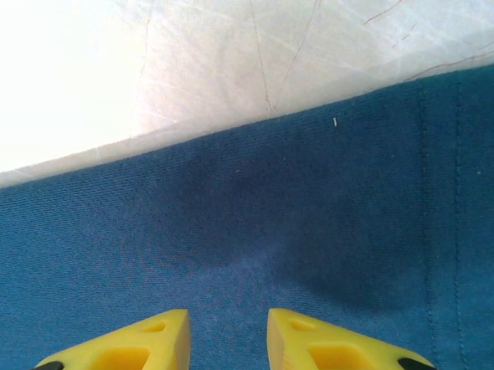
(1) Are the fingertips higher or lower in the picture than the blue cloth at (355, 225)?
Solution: Lower.
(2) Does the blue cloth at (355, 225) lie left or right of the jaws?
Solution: Right.
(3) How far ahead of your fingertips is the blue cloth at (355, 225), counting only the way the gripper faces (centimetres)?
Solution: 1.1 centimetres.
